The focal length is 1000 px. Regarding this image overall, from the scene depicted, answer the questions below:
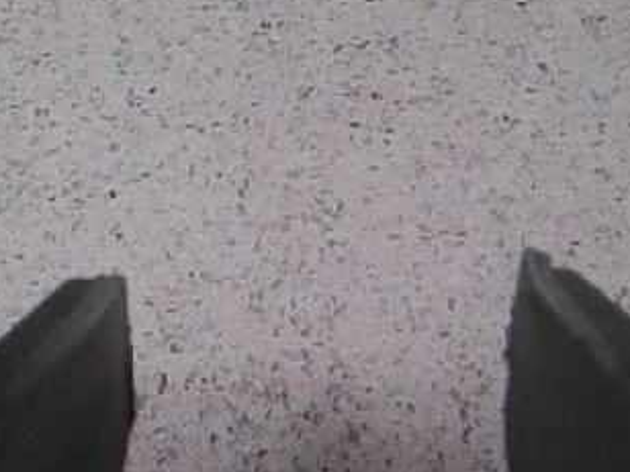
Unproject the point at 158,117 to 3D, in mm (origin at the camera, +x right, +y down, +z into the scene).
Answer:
(-41, -31, 262)

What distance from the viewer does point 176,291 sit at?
24.2 centimetres

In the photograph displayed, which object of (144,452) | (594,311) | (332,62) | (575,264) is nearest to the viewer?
(594,311)

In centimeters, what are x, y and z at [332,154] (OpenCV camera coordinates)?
(0.5, -2.1, 25.9)

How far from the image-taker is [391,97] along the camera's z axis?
0.268 m

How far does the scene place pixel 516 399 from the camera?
0.385 feet

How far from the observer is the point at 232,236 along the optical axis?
24.8 centimetres

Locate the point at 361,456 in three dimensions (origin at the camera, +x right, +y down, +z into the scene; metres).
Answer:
(0.010, 0.048, 0.228)

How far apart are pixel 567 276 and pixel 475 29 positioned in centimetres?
17.9

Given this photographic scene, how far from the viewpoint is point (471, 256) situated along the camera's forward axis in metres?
0.249

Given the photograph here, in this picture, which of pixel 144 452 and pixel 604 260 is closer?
pixel 144 452

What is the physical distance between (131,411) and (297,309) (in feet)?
0.385

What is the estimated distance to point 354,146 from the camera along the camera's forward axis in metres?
0.261

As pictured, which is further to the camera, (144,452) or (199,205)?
(199,205)

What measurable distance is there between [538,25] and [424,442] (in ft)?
0.404

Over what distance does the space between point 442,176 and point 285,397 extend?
0.070m

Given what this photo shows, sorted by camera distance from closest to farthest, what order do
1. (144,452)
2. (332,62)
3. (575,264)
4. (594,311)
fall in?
(594,311) → (144,452) → (575,264) → (332,62)

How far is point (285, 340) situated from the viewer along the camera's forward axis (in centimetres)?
23.8

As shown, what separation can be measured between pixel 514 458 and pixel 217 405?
0.121 metres

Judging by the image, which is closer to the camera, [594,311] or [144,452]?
[594,311]

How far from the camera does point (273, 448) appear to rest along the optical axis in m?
0.227

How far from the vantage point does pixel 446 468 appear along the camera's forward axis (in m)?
0.227

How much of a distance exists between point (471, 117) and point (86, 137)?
3.99 inches
